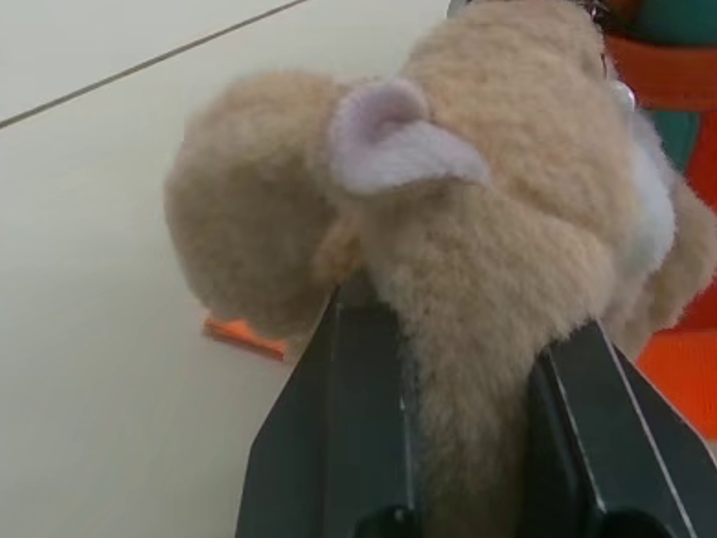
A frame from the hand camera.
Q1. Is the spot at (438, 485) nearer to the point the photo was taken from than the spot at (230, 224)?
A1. yep

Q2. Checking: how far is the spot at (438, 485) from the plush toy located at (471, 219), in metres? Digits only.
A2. 0.026

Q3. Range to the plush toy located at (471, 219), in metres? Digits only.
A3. 0.074

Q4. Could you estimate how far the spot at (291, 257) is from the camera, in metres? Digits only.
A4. 0.090

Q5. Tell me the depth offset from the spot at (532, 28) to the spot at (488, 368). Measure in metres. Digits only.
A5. -0.023

